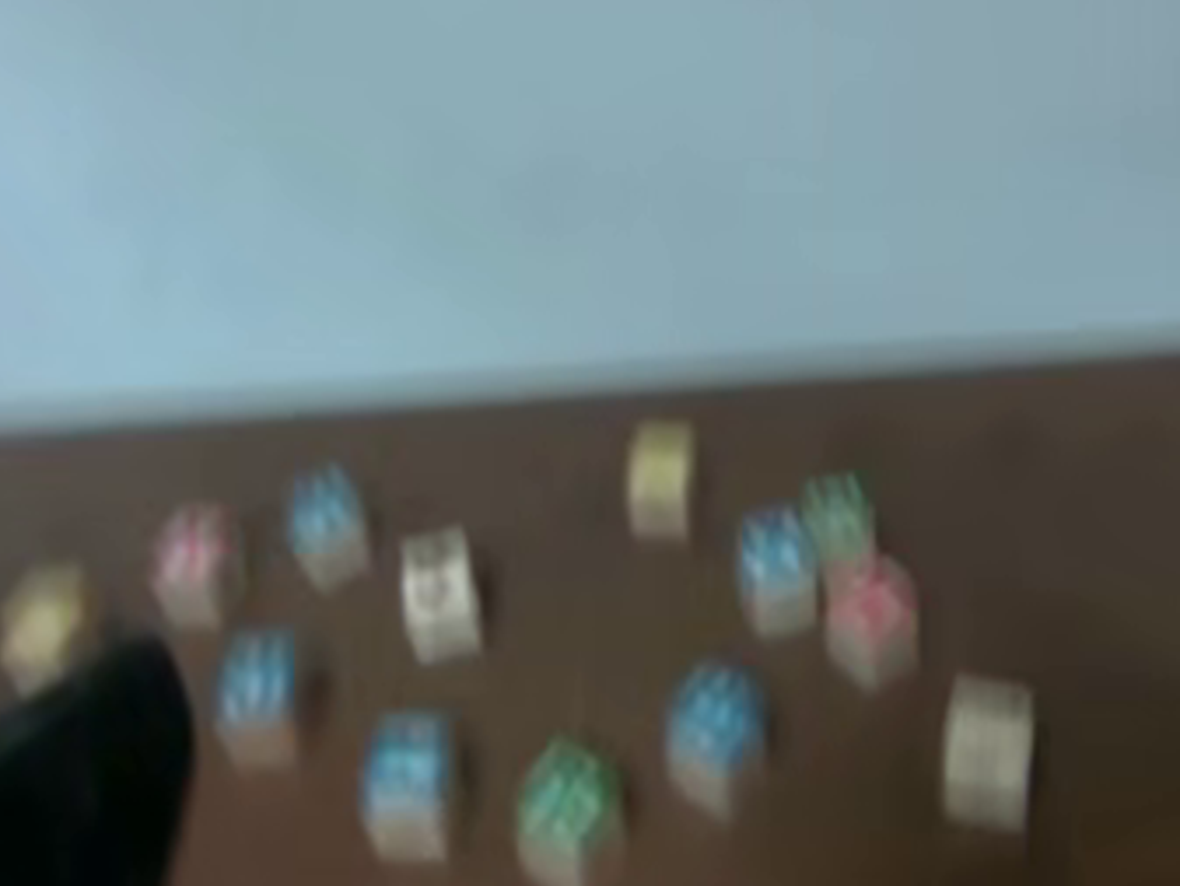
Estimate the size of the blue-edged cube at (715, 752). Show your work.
Physical size ~ 5.6 cm
Edges: (710, 809), (724, 666)
Size in pixels = sqrt((724 - 710)**2 + (809 - 666)**2) = 144 px
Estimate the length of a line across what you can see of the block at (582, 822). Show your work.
Physical size ~ 4.0 cm
Edges: (519, 822), (621, 822)
Size in pixels = 621 - 519 = 102 px
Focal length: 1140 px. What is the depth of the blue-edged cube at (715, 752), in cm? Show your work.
Depth = focal length * physical size / size in pixels = 1140 * 5.6 / 144 = 44.3 cm
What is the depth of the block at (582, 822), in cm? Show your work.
Depth = focal length * physical size / size in pixels = 1140 * 4.0 / 102 = 44.7 cm
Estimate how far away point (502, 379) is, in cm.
71.4
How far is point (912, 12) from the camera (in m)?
0.590
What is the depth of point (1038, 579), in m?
0.539
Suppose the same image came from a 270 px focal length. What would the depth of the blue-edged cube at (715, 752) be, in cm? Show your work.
Depth = focal length * physical size / size in pixels = 270 * 5.6 / 144 = 10.5 cm
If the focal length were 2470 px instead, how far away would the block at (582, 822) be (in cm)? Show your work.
Depth = focal length * physical size / size in pixels = 2470 * 4.0 / 102 = 96.9 cm
